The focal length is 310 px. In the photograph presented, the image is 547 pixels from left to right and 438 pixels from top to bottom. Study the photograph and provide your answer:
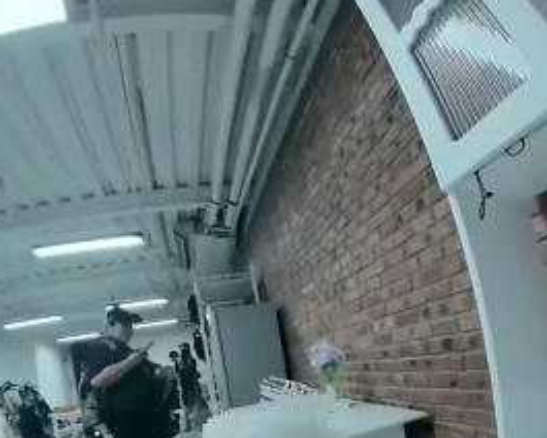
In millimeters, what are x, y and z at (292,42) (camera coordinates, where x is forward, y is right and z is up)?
(1663, 91, 927)

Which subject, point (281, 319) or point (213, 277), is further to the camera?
point (213, 277)

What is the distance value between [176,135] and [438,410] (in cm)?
258.0

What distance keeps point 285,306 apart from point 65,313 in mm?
3383

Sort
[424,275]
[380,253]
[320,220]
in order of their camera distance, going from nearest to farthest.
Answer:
[424,275] → [380,253] → [320,220]

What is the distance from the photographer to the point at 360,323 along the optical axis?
136.2cm

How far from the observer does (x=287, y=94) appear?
193.9 cm

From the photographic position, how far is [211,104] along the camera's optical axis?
2.407 metres

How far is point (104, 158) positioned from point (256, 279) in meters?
1.788

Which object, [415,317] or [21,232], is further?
[21,232]

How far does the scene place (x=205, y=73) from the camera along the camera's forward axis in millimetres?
2161

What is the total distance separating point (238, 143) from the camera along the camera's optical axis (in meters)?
2.475

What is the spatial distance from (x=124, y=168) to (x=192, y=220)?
1129 millimetres

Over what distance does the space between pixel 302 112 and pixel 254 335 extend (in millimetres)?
1601

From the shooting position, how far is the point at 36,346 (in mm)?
3521

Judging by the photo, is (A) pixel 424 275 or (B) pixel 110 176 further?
(B) pixel 110 176

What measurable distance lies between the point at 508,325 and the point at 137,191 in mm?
3118

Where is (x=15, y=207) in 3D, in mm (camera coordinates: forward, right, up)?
(2737, -2544, 293)

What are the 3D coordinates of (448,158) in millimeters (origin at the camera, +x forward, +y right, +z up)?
(526, 299, 120)

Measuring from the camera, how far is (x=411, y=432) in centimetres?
93.7

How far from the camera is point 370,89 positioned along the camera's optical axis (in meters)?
1.295

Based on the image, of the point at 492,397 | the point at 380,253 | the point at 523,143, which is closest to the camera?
the point at 523,143

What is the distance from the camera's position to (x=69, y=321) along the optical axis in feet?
12.468
